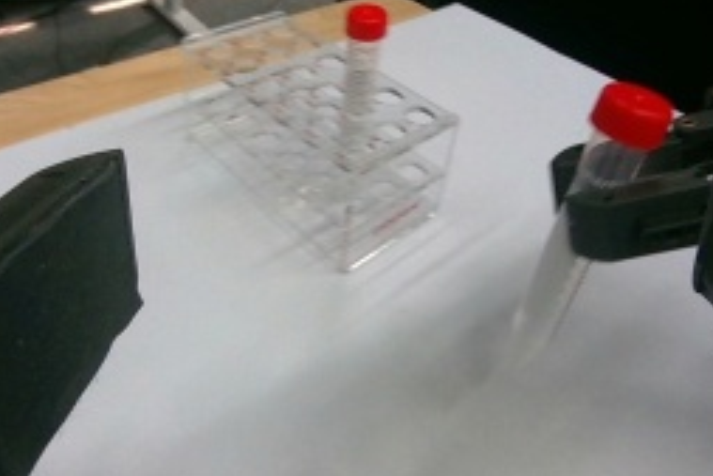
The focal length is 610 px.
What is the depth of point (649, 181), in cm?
17.9
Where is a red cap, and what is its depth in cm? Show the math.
Location: (632, 111)
Edge pixels: (597, 100), (667, 130)
Span in the image = √((667 - 597)² + (130 - 100)²) = 76 px
Actual span ≈ 2.0 cm
Distance from the camera = focal length × actual span / span in the image = 610 × 2.0 / 76 = 16.1 cm
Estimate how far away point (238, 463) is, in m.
0.25
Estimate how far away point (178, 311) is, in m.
0.30
